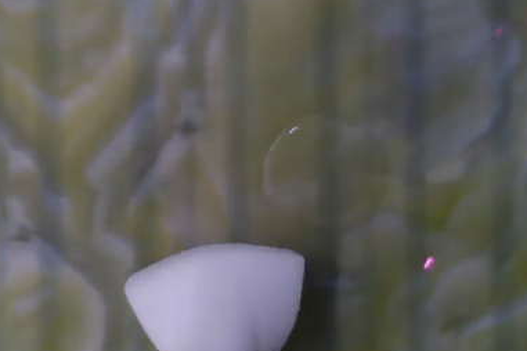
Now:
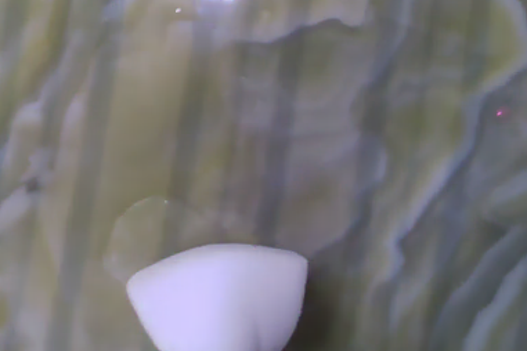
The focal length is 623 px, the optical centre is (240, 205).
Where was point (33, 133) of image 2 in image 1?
[179, 76]
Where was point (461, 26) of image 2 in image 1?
out of view
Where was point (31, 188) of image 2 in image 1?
[186, 130]
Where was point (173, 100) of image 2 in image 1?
[306, 20]
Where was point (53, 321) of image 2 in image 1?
hidden
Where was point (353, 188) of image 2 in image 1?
[491, 78]
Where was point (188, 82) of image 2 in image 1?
[318, 0]
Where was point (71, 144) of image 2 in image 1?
[216, 80]
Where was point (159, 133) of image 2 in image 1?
[299, 55]
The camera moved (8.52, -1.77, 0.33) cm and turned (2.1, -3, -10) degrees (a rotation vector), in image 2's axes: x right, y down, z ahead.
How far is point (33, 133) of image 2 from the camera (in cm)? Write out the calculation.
Match in image 1: (179, 76)
Lens distortion: small
Without the rotation = (179, 76) rotated by (-2.1, 3, 10) degrees = (233, 94)
Shift in x = 233 - 33 = 200 px
Pixels from centre = 233 - 240 = -7 px
Depth = (focal length × move right - pixels from centre × move ahead) / shift = (623 × 8.52 - (-7) × 0.33) / 200 = (5307.96 - (-2.31)) / 200 = 5310.27 / 200 = 26.6 cm
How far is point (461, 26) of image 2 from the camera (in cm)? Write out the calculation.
Match in image 1: out of view, so can't triangulate
Estimated depth ≈ 27.7 cm
